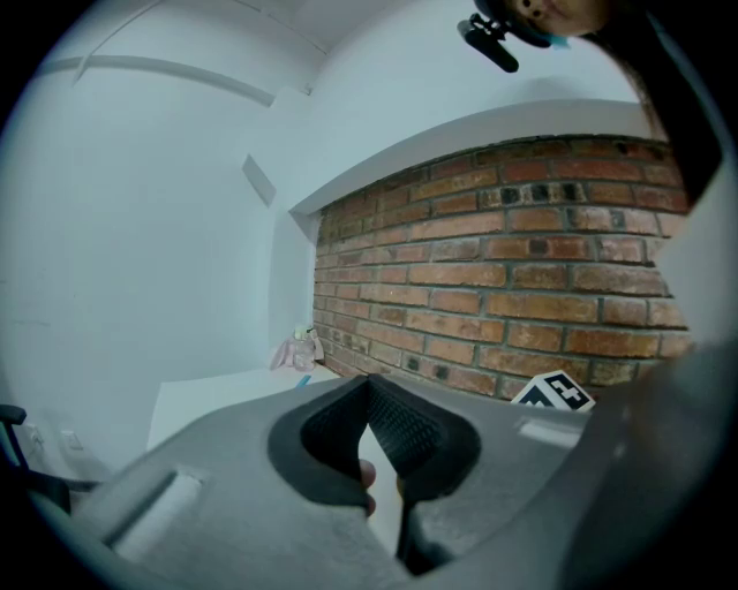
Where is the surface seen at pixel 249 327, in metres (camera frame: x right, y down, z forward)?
(-0.541, 0.159, 0.687)

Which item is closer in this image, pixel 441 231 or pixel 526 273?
pixel 526 273

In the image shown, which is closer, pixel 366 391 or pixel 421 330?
pixel 366 391

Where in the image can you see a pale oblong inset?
(163, 516)

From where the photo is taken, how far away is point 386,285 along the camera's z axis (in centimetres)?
50.8

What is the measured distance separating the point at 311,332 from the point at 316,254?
0.36 metres

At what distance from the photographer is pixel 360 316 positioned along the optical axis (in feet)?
1.87

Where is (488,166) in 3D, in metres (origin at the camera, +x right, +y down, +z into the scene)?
(0.283, -0.301, 0.312)

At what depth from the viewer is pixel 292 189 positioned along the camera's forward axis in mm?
639

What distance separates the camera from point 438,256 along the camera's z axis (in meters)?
0.40

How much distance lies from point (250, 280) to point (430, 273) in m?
0.74

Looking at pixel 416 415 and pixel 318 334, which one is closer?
pixel 416 415

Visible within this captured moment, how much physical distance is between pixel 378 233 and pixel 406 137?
0.28m

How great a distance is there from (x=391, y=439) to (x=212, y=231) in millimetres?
889

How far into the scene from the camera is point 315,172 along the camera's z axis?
52.5cm

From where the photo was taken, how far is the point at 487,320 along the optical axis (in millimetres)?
322

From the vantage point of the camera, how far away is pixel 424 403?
0.07m

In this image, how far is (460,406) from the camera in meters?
0.07
